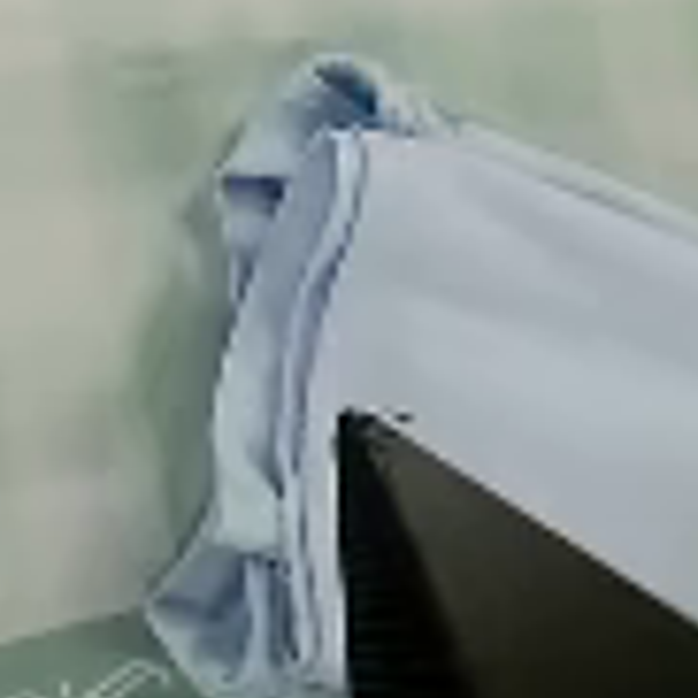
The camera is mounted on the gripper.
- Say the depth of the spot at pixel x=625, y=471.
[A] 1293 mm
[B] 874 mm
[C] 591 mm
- C
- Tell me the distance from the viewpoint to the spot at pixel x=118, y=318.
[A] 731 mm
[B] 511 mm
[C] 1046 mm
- B
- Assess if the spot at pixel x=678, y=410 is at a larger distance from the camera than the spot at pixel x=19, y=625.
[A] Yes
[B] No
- A
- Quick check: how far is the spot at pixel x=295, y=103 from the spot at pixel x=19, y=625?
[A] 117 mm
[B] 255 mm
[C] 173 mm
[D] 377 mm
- C
